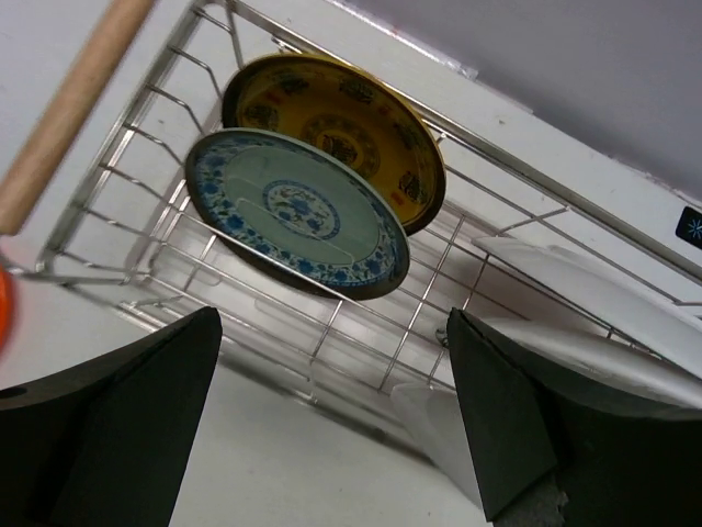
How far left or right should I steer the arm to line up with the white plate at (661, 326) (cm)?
right by 13.9
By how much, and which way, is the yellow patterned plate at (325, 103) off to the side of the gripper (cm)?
left by 1.0
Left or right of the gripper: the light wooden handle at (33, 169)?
left
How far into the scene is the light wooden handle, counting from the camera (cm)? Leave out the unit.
17.6
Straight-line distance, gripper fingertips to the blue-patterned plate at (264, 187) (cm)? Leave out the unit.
14.3
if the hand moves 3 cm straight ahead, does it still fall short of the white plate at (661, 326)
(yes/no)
no
